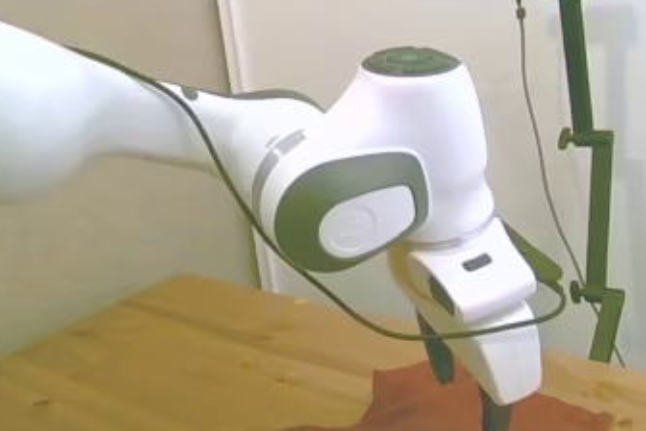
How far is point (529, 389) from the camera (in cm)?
55.3
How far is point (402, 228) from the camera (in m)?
0.510
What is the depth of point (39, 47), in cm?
41.7
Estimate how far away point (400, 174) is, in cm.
49.6
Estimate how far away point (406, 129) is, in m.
0.503
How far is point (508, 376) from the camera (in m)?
0.543
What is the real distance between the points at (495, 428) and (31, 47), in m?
0.474
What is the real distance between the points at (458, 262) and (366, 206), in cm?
10.1
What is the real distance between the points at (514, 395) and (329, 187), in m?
0.215
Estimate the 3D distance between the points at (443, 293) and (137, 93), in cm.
26.0
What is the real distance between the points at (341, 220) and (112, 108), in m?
0.169
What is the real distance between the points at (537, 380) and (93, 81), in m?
0.375
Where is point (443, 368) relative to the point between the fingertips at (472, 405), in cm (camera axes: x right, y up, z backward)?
-2.1, 2.7, -2.5
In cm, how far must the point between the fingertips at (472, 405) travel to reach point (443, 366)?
4.4
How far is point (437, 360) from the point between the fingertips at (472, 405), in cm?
5.0
